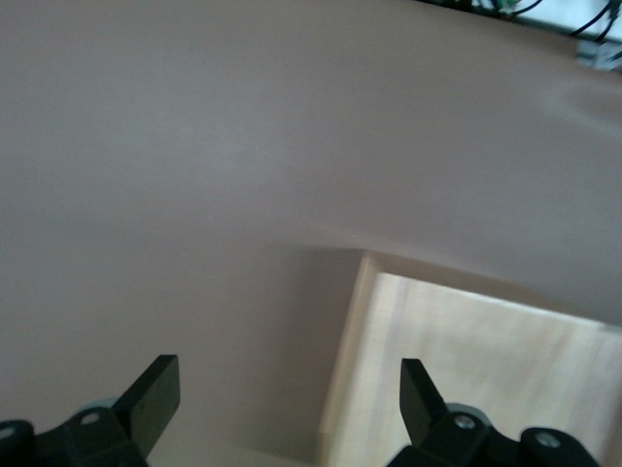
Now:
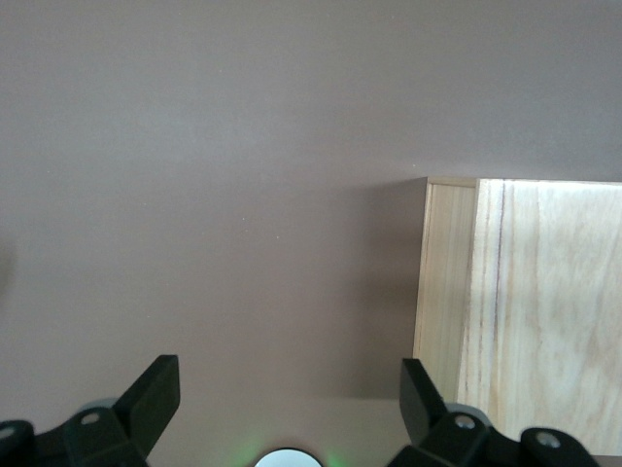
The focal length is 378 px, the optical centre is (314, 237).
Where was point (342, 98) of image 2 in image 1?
[297, 159]
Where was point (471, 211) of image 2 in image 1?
[370, 302]
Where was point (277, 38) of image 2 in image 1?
[246, 93]
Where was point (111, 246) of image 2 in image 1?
[53, 255]
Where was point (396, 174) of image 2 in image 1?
[335, 240]
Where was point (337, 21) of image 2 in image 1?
[304, 88]
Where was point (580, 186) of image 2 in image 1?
[477, 298]
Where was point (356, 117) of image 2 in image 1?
[306, 179]
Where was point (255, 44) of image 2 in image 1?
[224, 94]
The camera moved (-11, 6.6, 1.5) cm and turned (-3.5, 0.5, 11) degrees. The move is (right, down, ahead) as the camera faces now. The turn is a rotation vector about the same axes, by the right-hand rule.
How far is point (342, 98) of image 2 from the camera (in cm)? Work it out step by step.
Match in image 1: (297, 159)
Lens distortion: small
Corrected for the turn = (297, 159) rotated by (3.5, -0.5, -11) degrees = (276, 140)
Shift in x = 276 - 342 = -66 px
Pixels from centre = 276 - 314 = -38 px
Depth = (focal length * move right - pixels from centre * move ahead) / shift = (378 * (-11) - (-38) * 1.5) / (-66) = (-4158 - (-57)) / (-66) = -4101 / (-66) = 62.1 cm
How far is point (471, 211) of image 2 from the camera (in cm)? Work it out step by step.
Match in image 1: (370, 302)
Lens distortion: small
Corrected for the turn = (370, 302) rotated by (3.5, -0.5, -11) degrees = (375, 267)
Shift in x = 375 - 471 = -96 px
Pixels from centre = 375 - 314 = 61 px
Depth = (focal length * move right - pixels from centre * move ahead) / shift = (378 * (-11) - 61 * 1.5) / (-96) = (-4158 - 91.5) / (-96) = -4249.5 / (-96) = 44.3 cm
